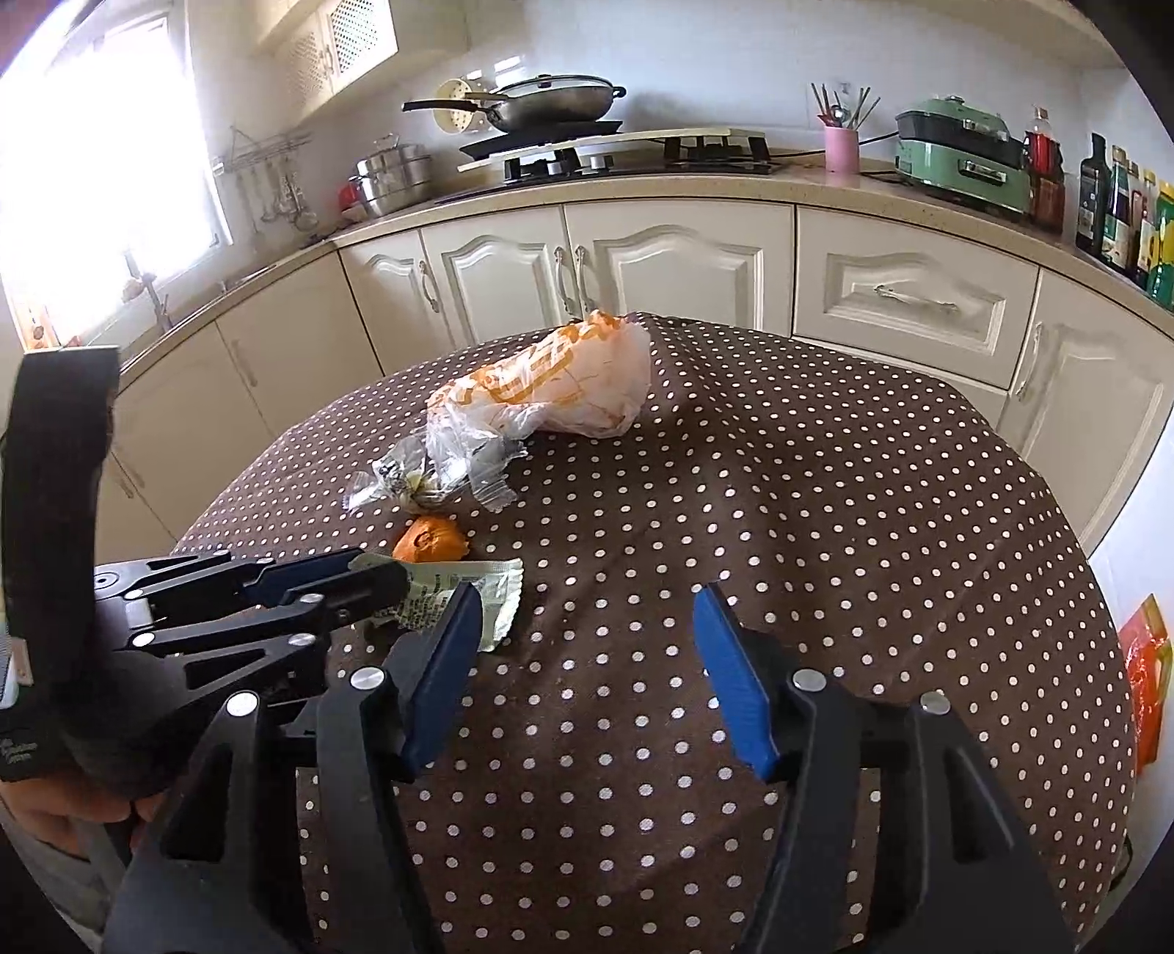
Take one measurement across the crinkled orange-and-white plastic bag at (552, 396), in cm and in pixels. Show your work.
Real size ≈ 12.1 cm
Opposite edges: (436, 469), (648, 338)
Size in pixels = √((648 - 436)² + (469 - 338)²) = 249 px
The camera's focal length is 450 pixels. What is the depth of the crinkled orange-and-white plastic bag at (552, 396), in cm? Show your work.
Distance = focal length · real size / size in pixels = 450 · 12.1 / 249 = 21.9 cm
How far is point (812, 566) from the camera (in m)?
0.156
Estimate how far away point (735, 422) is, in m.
0.228
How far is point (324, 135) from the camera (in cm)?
124.1
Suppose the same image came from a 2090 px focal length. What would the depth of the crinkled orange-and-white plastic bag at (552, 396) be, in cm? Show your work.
Distance = focal length · real size / size in pixels = 2090 · 12.1 / 249 = 101.6 cm
